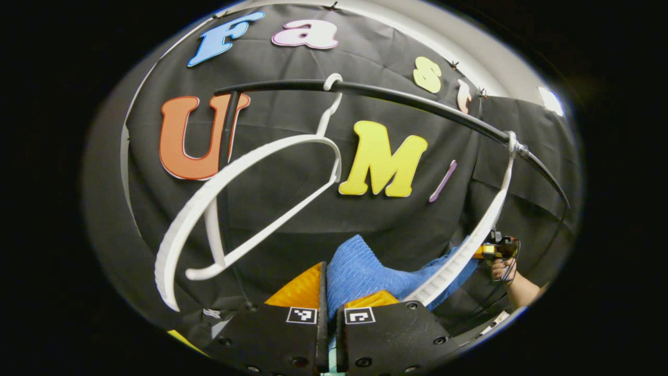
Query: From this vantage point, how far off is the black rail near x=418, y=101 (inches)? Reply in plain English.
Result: The depth of the black rail near x=418, y=101 is 4.9 inches.
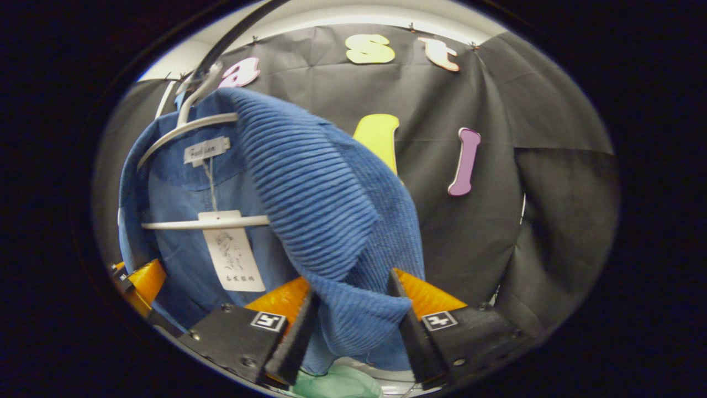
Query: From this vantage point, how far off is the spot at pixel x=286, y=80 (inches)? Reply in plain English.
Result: The depth of the spot at pixel x=286, y=80 is 17.9 inches.
